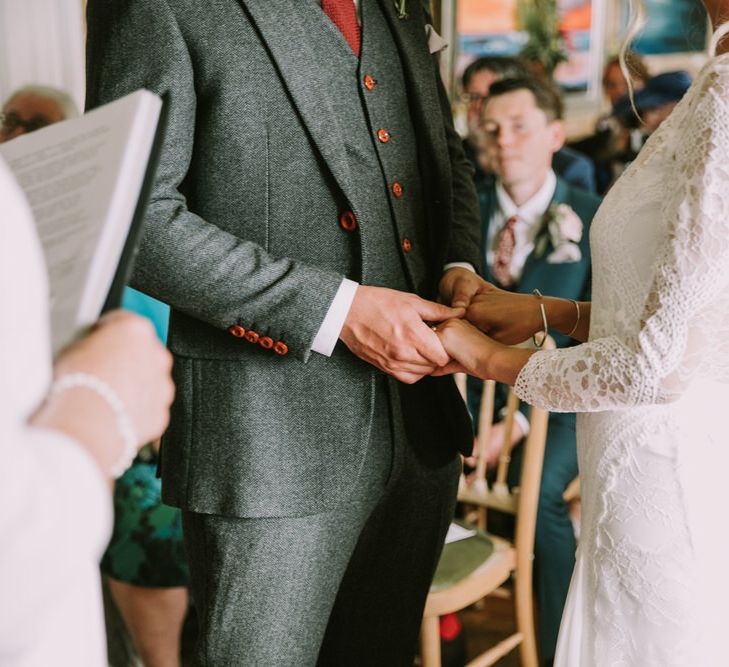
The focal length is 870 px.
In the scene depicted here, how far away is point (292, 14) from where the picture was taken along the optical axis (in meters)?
1.31

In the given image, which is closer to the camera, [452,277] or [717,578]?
[717,578]

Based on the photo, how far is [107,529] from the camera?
2.23 ft

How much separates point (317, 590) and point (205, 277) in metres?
0.54

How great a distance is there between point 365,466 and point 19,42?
216 centimetres

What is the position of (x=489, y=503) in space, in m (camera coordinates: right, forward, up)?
(0.35, 2.42, -0.47)

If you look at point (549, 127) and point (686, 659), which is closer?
point (686, 659)

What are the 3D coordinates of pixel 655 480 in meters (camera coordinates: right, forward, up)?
(0.42, 1.26, -0.21)

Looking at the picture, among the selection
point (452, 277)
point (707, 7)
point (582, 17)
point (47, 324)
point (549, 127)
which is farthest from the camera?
point (582, 17)

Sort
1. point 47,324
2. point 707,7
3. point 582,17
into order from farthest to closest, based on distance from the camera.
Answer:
point 582,17, point 707,7, point 47,324

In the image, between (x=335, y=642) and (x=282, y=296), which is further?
(x=335, y=642)

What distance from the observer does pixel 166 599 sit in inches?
92.7

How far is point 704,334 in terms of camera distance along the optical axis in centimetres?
115

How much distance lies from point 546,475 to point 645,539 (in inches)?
62.8

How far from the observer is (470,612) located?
3186 millimetres

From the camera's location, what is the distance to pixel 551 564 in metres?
2.78

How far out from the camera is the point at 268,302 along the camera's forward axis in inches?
49.4

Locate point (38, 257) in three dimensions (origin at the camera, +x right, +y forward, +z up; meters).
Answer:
(-0.24, 0.64, 0.06)

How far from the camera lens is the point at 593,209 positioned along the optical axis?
3.29 metres

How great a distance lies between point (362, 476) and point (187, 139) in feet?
1.95

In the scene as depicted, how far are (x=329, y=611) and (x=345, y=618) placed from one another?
15cm

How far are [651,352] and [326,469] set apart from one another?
0.53m

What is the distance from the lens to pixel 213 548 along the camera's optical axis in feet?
4.44
